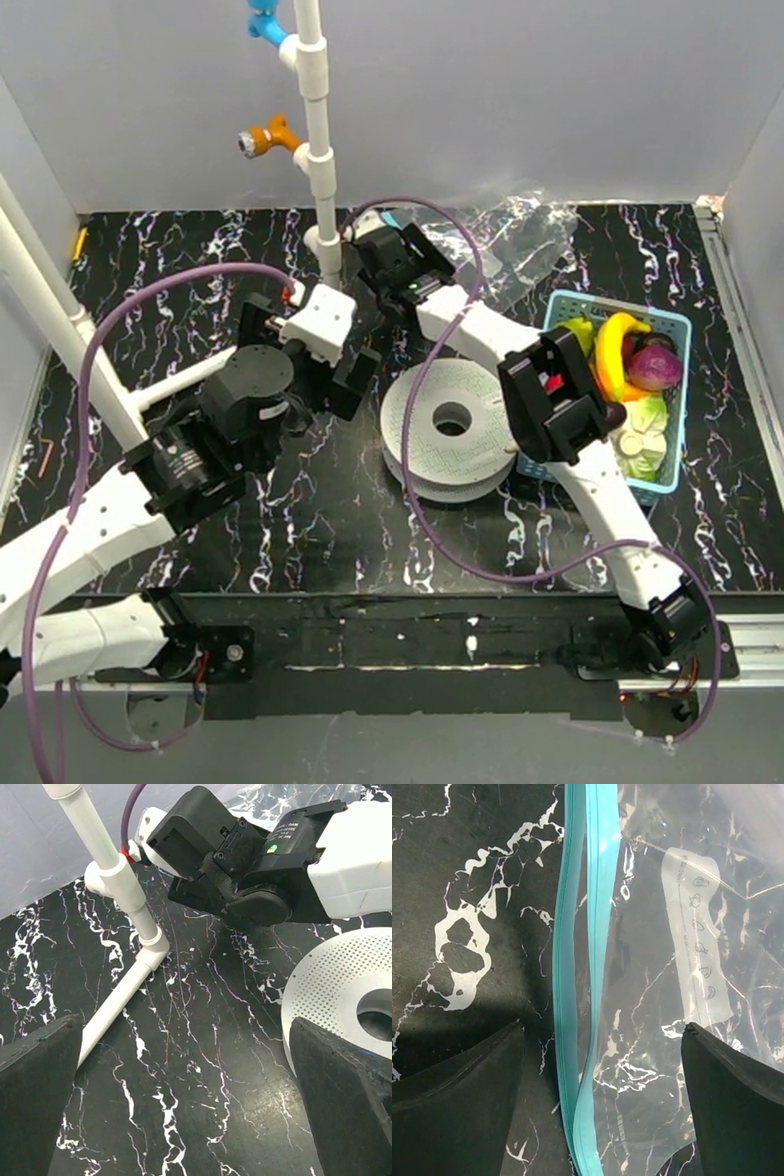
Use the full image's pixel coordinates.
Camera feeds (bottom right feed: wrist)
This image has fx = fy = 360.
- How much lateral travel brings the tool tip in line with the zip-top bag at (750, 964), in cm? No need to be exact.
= right: 12
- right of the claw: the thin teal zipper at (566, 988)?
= No.
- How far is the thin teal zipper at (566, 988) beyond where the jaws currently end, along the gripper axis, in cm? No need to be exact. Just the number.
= 2
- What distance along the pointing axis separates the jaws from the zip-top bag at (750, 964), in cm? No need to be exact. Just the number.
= 11
